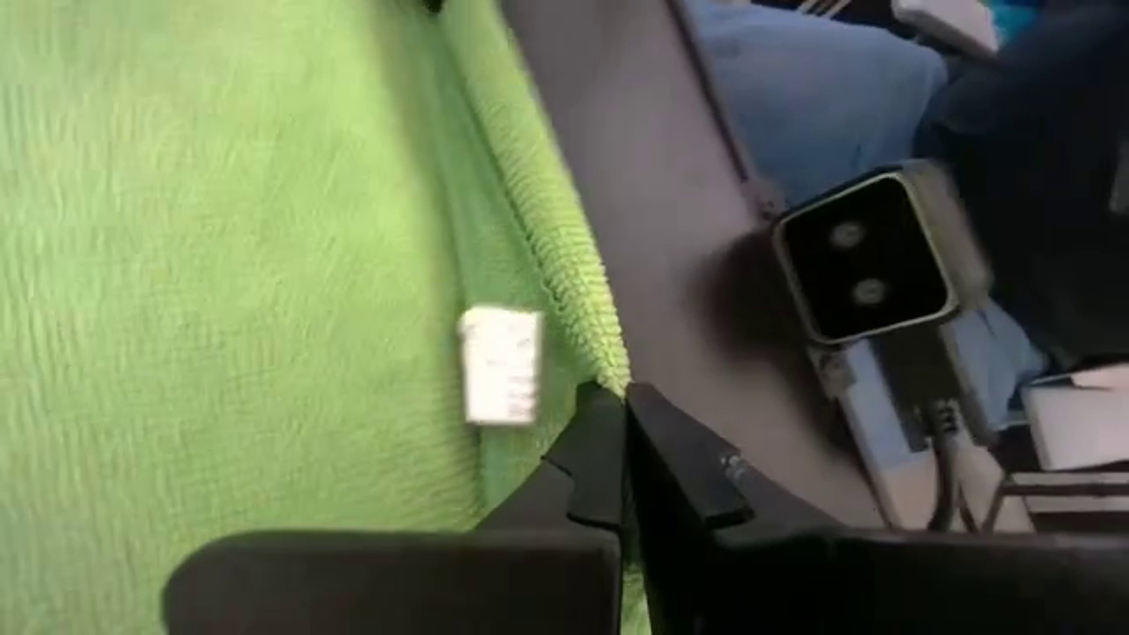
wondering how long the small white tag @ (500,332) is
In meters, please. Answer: 0.023 meters
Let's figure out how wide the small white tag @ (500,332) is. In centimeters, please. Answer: 1.5 centimeters
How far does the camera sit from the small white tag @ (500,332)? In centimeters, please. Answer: 11.5 centimeters
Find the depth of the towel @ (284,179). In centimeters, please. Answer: 11.6 centimeters
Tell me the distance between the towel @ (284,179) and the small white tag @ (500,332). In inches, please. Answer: 2.1 inches
